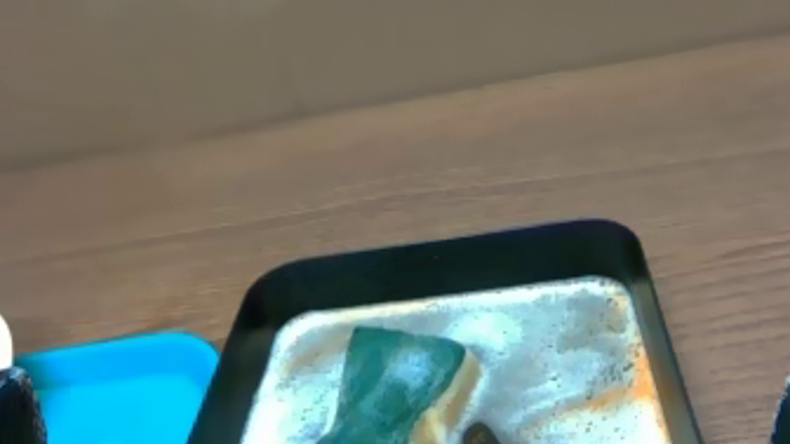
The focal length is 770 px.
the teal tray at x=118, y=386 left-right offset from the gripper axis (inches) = left by 6
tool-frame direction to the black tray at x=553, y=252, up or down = down
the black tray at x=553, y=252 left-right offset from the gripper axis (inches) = right by 3
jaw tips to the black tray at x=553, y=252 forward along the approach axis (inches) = 9
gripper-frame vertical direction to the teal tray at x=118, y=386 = down
